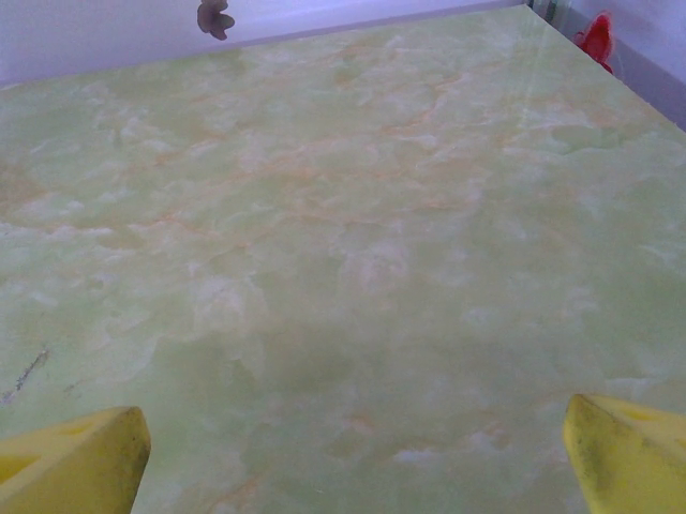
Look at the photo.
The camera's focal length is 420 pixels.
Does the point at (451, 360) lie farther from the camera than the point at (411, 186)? Nope.
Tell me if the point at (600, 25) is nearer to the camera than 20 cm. Nope.
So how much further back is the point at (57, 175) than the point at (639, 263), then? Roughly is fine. 8 cm.
